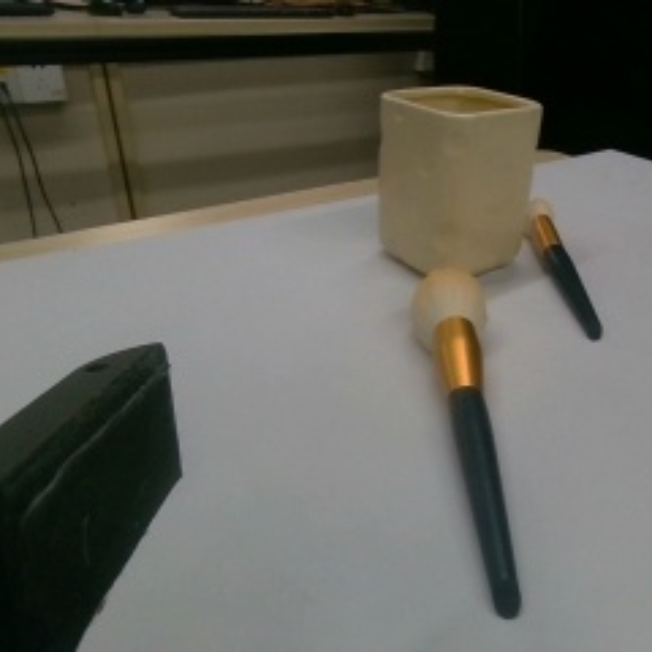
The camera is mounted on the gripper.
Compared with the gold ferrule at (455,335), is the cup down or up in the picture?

up

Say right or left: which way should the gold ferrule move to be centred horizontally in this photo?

left

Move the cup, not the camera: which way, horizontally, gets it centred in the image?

left

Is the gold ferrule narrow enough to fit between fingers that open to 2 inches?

yes

